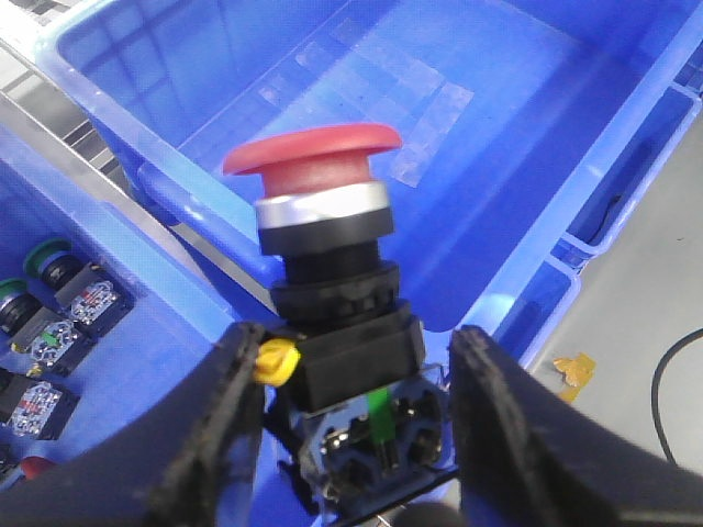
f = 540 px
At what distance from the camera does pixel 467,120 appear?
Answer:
About 20.3in.
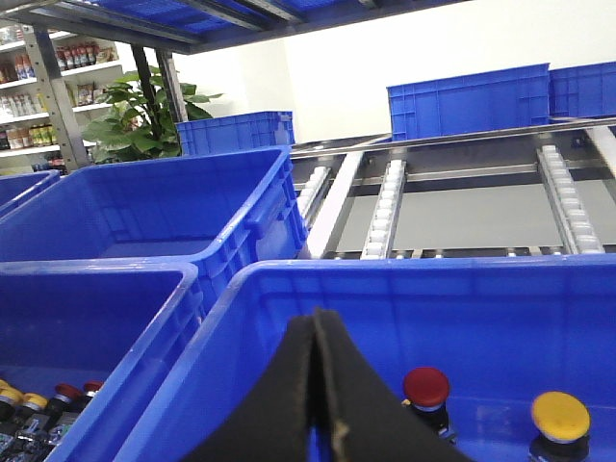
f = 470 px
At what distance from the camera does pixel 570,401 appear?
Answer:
About 14.1in.
